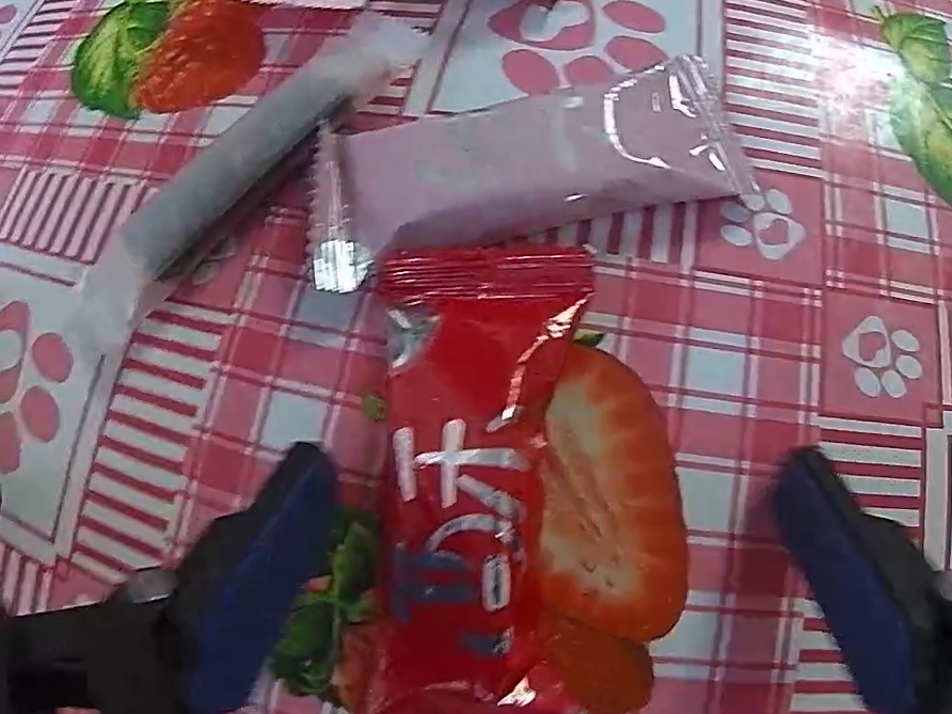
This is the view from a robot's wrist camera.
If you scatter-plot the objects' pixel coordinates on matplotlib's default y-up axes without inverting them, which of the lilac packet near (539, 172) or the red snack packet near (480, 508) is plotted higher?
the red snack packet
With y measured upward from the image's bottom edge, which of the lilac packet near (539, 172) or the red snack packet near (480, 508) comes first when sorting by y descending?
the lilac packet
